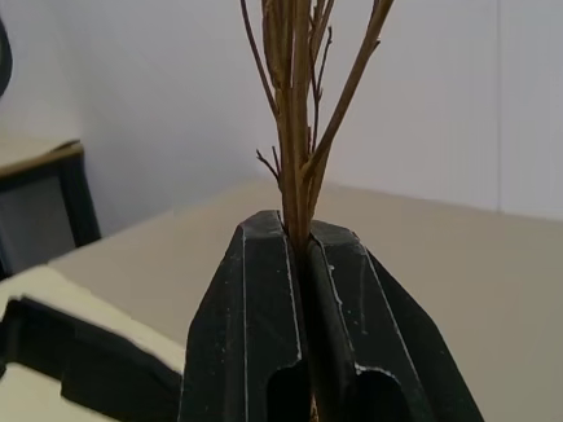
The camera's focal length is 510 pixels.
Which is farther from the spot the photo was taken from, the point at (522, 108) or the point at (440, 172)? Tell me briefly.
That would be the point at (440, 172).
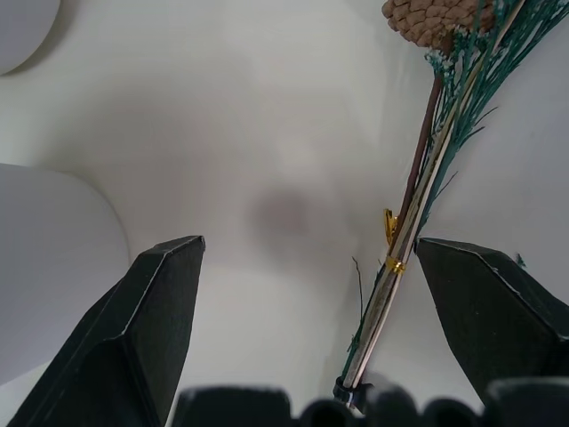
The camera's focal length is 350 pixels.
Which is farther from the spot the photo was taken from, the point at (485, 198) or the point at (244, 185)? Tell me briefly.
That would be the point at (244, 185).
